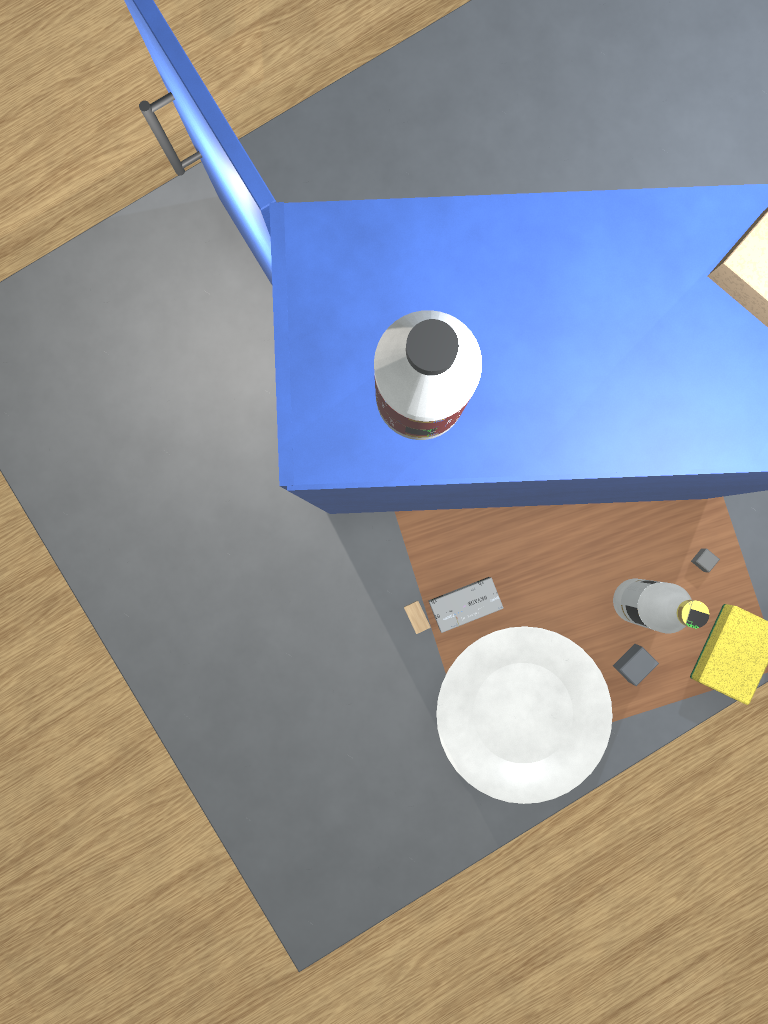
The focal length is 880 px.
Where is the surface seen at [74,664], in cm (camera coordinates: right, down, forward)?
(-67.5, 33.3, 192.3)

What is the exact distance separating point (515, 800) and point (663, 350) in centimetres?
70.4

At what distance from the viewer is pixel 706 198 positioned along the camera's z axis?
679 mm

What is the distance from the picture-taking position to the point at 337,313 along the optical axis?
67.6cm

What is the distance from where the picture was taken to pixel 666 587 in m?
1.041

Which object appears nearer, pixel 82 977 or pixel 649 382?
pixel 649 382

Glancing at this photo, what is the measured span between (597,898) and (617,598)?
3.411ft

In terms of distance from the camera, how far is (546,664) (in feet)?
3.874

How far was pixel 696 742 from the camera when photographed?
191.5 centimetres

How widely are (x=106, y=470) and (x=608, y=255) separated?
76.9 centimetres

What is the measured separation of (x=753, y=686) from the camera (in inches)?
45.17

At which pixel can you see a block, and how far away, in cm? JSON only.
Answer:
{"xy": [635, 664], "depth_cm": 114.9}

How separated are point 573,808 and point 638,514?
962 mm

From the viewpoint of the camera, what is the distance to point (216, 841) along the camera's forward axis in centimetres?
190.9

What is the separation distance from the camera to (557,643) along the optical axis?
117.4 cm

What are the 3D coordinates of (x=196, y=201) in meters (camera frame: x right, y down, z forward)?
(-0.257, -0.426, 1.210)

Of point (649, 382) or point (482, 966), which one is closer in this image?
point (649, 382)

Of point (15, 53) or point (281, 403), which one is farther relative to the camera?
point (15, 53)
